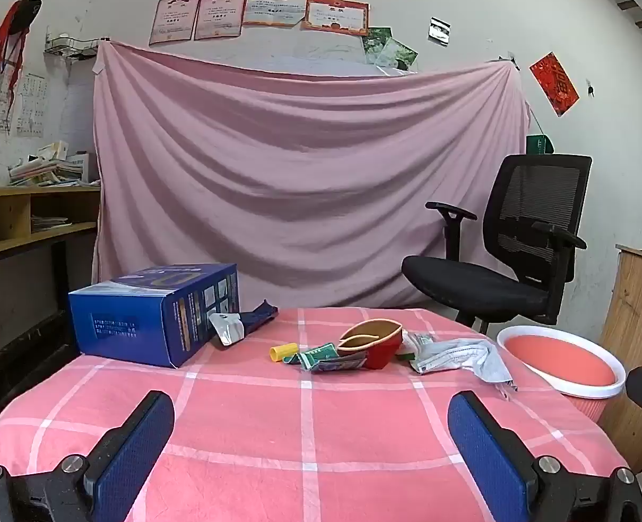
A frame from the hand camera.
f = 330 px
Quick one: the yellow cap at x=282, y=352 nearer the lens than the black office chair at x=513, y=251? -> yes
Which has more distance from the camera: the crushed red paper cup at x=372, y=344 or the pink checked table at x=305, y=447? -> the crushed red paper cup
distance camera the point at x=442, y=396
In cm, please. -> approximately 26.3 centimeters
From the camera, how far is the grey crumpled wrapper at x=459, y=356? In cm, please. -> approximately 32.4 centimeters
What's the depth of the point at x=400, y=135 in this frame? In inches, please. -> approximately 48.6 inches
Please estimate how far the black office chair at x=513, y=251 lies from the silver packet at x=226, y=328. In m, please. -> approximately 1.132 meters
